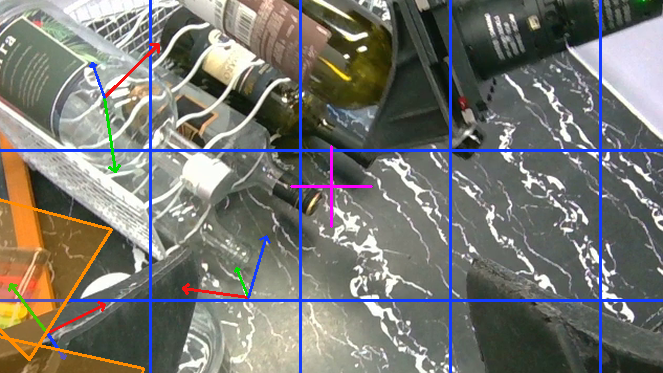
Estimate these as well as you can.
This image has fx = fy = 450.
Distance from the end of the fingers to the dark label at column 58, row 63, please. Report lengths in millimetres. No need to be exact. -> roughly 298 mm
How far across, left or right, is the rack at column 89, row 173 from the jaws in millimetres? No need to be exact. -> Approximately 192 mm to the left.
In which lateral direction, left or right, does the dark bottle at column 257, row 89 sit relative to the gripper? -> Left!
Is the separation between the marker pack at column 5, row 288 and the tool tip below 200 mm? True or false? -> False.
